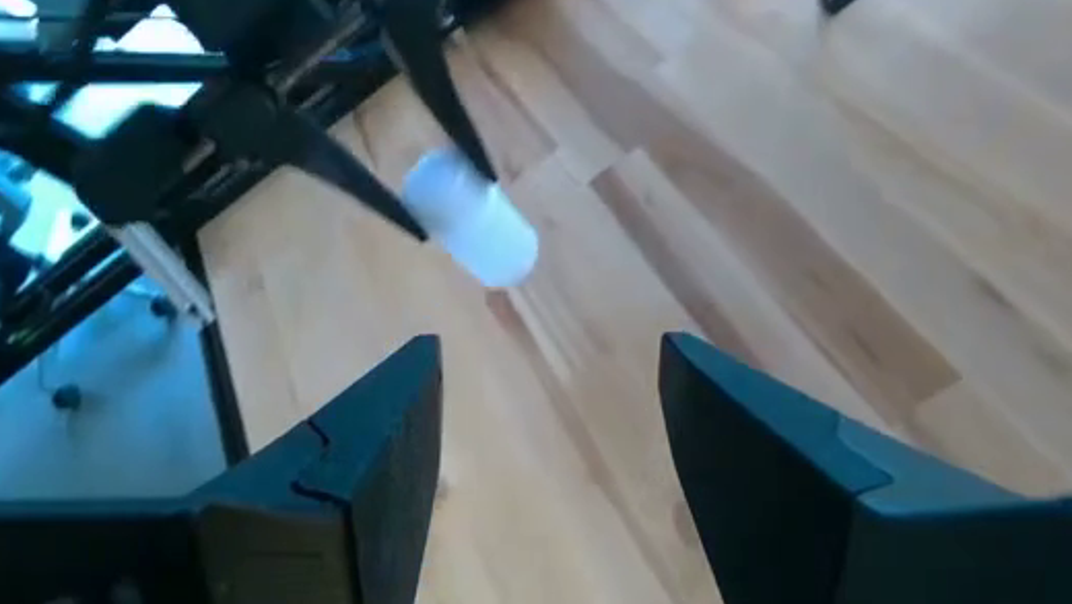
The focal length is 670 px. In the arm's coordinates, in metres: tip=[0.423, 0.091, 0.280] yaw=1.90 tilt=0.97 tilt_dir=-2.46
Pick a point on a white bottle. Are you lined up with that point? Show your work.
White bottle: pixel (469, 215)
Where the gripper would land if it went straight down: (778, 540)
Error right in the image ≈ -0.071 m
Error up in the image ≈ 0.102 m
Image right, in the arm's axes = (cos(yaw), sin(yaw)) = (cos(1.90), sin(1.90)) = (-0.323, 0.946)
Image up, in the arm's axes = (-sin(yaw), cos(yaw)) = (-0.946, -0.323)
Move = error right · image right + error up · image up = -0.071 · (-0.323, 0.946) + 0.102 · (-0.946, -0.323) = (-0.074, -0.100) m
Goal = tip + move = (0.423, 0.091) + (-0.074, -0.100) = (0.349, -0.009) m
Length of the move = √((-0.074)² + (-0.100)²) = 0.124 m
Lined up (within 0.02 m)? 0.124 ≥ 0.02, so no
